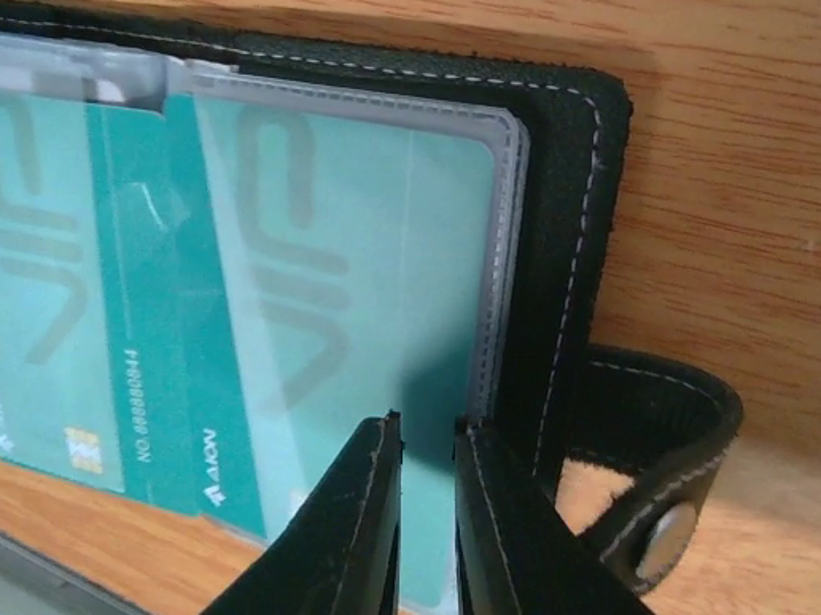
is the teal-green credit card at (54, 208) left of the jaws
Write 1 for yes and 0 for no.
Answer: 1
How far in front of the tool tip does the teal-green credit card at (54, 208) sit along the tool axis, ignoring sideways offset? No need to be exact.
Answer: about 3 cm
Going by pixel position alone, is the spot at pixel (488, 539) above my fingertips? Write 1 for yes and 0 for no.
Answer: 0
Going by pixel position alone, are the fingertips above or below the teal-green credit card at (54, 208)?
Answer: below
